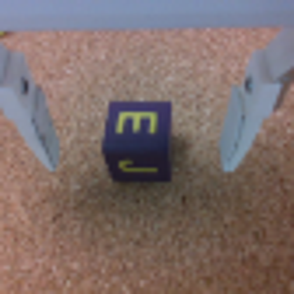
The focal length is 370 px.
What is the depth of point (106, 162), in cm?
19.3
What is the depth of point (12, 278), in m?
0.19
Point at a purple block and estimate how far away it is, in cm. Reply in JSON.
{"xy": [138, 145], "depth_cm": 18.3}
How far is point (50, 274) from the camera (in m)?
0.19
